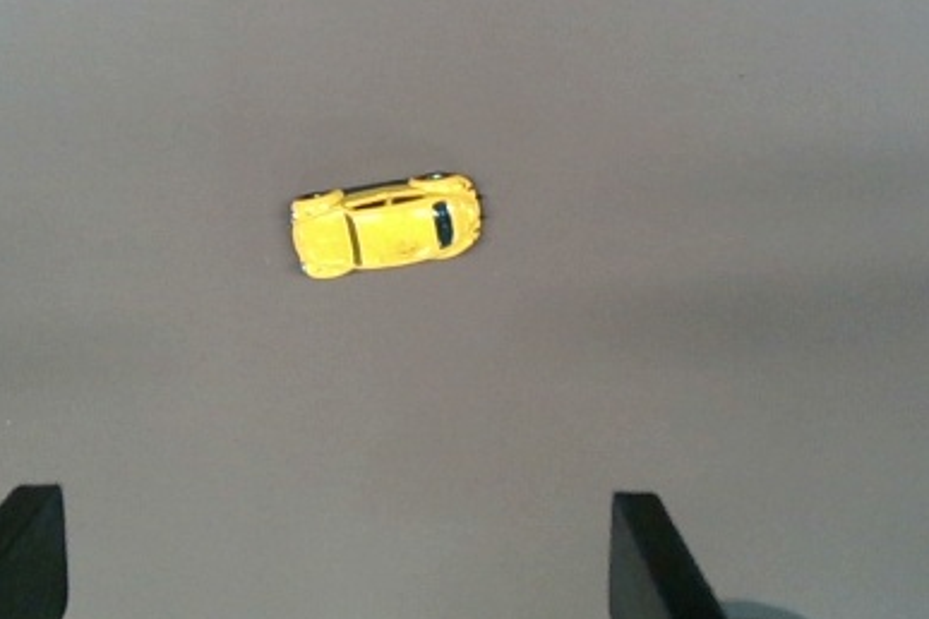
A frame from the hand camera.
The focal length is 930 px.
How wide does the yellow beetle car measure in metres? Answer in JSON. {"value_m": 0.044}
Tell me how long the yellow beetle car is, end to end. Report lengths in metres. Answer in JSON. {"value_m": 0.104}
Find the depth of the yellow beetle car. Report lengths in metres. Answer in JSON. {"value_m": 0.495}
